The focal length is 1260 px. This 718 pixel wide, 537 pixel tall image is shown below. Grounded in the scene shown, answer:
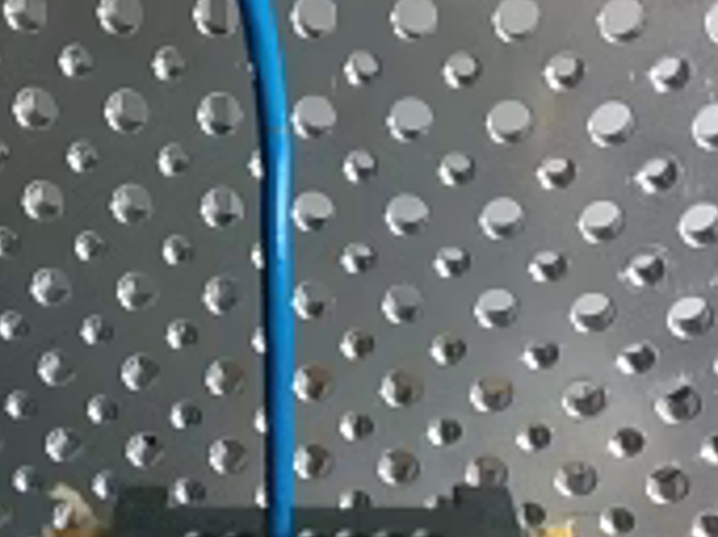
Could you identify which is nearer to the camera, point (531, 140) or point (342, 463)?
point (531, 140)

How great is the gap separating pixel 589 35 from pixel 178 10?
82mm

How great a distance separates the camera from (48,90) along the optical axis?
0.884 ft

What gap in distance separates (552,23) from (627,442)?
94mm

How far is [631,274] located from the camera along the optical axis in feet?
0.887

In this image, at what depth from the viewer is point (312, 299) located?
28.1 centimetres

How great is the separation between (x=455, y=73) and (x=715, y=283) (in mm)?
70

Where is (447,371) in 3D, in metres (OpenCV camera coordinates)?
(0.020, 0.023, 0.281)

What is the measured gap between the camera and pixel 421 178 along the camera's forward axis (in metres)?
0.268

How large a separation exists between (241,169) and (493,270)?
0.189ft

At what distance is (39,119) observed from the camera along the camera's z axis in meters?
0.272

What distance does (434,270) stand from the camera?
274 millimetres

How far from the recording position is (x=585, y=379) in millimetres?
278

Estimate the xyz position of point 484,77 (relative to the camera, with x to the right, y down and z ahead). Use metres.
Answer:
(0.025, -0.038, 0.260)

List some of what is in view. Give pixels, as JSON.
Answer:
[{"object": "blue cable", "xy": [279, 174]}]

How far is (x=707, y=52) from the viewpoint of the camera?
0.835 feet

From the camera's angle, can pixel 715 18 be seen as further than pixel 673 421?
No

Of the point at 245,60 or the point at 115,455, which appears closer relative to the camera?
the point at 245,60
